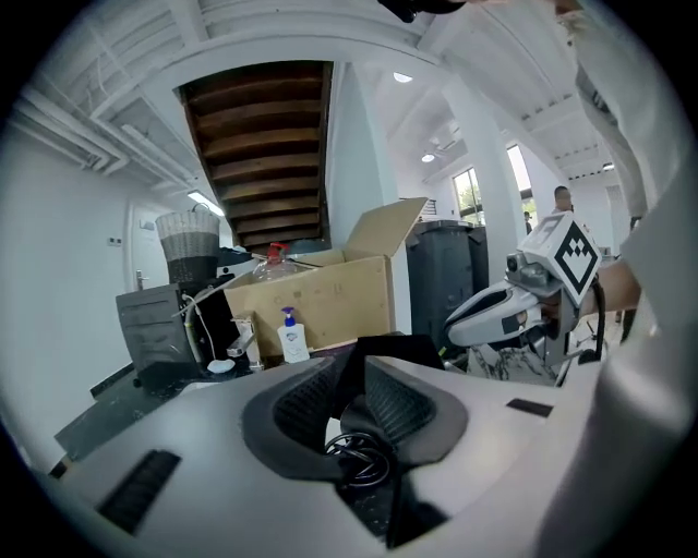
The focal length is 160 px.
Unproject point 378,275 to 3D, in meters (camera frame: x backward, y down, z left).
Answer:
(-0.529, -0.007, -0.087)

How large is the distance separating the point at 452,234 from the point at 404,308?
23.53 inches

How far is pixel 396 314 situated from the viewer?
83.9 cm

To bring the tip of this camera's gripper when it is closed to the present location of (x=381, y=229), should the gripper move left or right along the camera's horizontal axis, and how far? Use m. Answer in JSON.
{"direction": "right", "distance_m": 0.117}

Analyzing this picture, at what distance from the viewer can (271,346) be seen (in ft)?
1.592

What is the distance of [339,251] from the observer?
1.047 m

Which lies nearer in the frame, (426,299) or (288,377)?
(288,377)

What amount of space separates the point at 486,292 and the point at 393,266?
635 millimetres

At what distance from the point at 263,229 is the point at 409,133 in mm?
2733

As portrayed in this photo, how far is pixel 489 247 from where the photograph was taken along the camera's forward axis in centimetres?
102.2

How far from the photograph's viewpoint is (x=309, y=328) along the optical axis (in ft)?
1.658

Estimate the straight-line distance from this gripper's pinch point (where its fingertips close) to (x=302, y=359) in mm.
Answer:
422

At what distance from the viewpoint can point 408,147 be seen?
2.457 metres

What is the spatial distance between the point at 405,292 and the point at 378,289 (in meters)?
0.359

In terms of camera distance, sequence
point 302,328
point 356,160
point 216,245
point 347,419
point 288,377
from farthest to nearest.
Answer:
point 356,160 → point 216,245 → point 302,328 → point 347,419 → point 288,377

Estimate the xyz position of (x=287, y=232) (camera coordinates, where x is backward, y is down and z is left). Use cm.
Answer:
(-233.9, -67.6, 98.0)

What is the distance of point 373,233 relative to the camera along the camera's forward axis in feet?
2.417

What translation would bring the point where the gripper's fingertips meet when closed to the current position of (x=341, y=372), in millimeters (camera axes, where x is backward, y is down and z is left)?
(-277, 191, 35)

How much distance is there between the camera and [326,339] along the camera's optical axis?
0.528 m

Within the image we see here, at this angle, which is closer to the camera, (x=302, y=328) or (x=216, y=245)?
(x=302, y=328)

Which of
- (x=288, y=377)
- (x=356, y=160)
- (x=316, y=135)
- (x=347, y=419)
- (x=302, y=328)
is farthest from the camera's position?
(x=316, y=135)

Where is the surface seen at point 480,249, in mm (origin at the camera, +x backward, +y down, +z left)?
(-1163, -238, -1071)

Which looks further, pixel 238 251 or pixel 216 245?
pixel 238 251

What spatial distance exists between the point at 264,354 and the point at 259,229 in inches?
81.94

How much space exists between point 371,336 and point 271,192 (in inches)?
75.69

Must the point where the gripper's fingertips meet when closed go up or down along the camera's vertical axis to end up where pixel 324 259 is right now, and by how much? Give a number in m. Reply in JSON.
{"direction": "up", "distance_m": 0.161}

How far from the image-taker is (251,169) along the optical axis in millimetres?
1384
